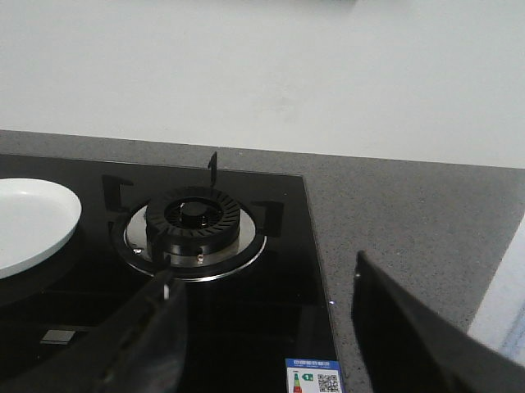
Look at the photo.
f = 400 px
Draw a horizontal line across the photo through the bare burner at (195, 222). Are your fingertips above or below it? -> below
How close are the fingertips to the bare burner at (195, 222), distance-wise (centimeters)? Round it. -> 35
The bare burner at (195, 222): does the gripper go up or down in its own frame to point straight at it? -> down
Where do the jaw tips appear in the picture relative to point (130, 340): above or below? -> above
